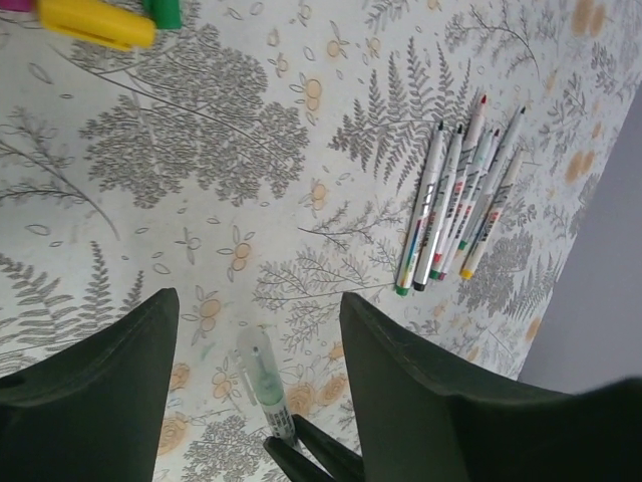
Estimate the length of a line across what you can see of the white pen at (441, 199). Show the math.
Physical span ≈ 13.5 cm
Endpoints: (418, 290), (461, 125)
Apparent span = sqrt((461 - 418)^2 + (290 - 125)^2) = 171 px
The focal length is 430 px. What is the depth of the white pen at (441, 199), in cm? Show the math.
Depth = focal length * physical span / apparent span = 430 * 13.5 / 171 = 33.9 cm
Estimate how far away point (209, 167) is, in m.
0.21
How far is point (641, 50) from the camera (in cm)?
51.4
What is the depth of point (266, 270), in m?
0.26
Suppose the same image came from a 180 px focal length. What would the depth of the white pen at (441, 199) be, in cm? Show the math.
Depth = focal length * physical span / apparent span = 180 * 13.5 / 171 = 14.2 cm
